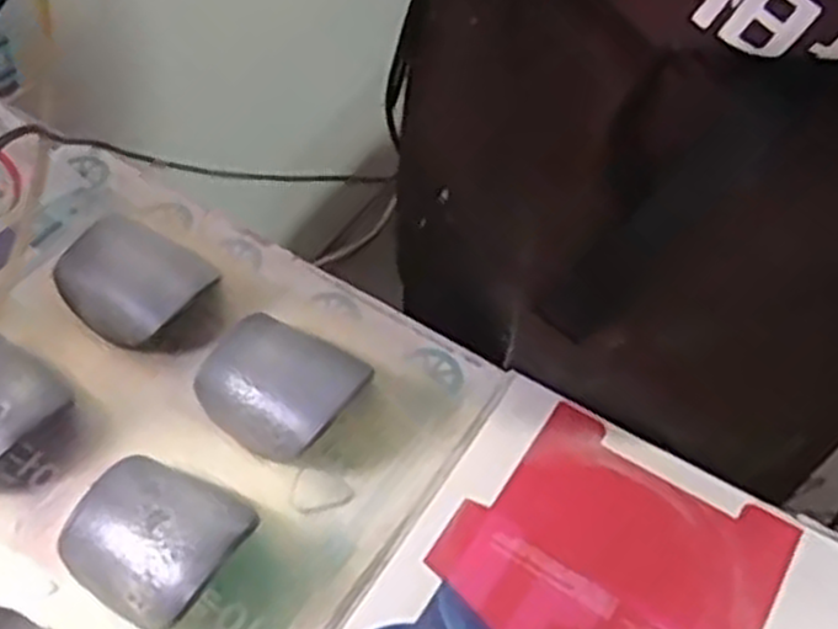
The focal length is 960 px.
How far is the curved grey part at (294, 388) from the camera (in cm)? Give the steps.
Endpoints: (221, 336), (332, 424)
Real size: about 8.5 cm
Apparent size = sqrt((332 - 221)^2 + (424 - 336)^2) = 142 px
Depth = focal length * real size / apparent size = 960 * 8.5 / 142 = 57.5 cm
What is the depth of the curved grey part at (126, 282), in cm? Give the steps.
Endpoints: (84, 324), (169, 238)
Real size: about 7.8 cm
Apparent size = sqrt((169 - 84)^2 + (324 - 238)^2) = 121 px
Depth = focal length * real size / apparent size = 960 * 7.8 / 121 = 61.9 cm
